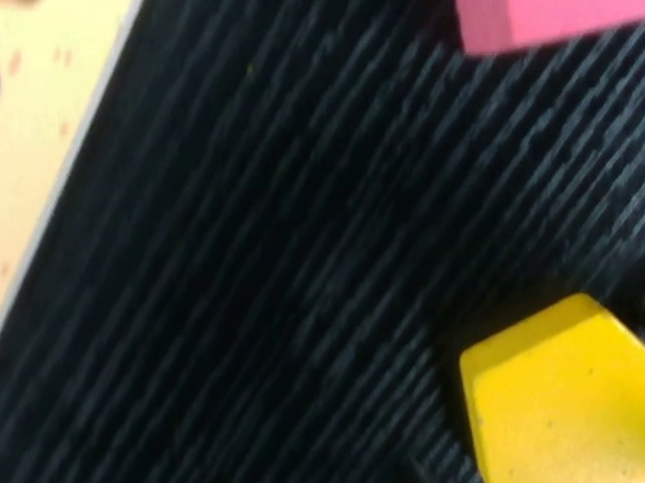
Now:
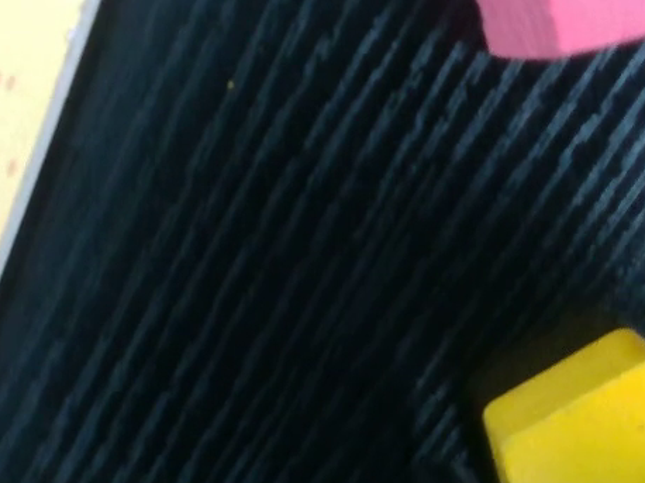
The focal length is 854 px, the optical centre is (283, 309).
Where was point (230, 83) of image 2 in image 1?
[249, 67]
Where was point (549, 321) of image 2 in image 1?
[509, 283]
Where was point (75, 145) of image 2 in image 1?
[116, 117]
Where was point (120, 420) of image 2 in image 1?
[140, 357]
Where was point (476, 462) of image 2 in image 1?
[444, 405]
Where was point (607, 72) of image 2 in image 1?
[561, 73]
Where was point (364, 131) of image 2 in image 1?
[359, 115]
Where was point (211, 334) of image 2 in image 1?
[223, 284]
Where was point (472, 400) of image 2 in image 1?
[444, 348]
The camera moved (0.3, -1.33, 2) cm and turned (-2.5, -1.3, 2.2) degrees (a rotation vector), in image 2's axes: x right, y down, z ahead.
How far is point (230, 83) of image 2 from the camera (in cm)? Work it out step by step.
Match in image 1: (249, 67)
Lens distortion: small
Corrected for the turn = (249, 67) rotated by (2.5, 1.3, -2.2) degrees = (258, 28)
Shift in y = 28 - 83 = -55 px
Pixels from centre = 28 - 309 = -281 px
Depth = (focal length * move down - pixels from centre * move ahead) / shift = (854 * (-1.33) - (-281) * 2) / (-55) = (-1135.82 - (-562)) / (-55) = -573.82 / (-55) = 10.4 cm
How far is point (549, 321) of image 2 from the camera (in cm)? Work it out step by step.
Match in image 1: (509, 283)
Lens distortion: small
Corrected for the turn = (509, 283) rotated by (2.5, 1.3, -2.2) degrees = (529, 236)
Shift in y = 236 - 321 = -85 px
Pixels from centre = 236 - 309 = -73 px
Depth = (focal length * move down - pixels from centre * move ahead) / shift = (854 * (-1.33) - (-73) * 2) / (-85) = (-1135.82 - (-146)) / (-85) = -989.82 / (-85) = 11.6 cm
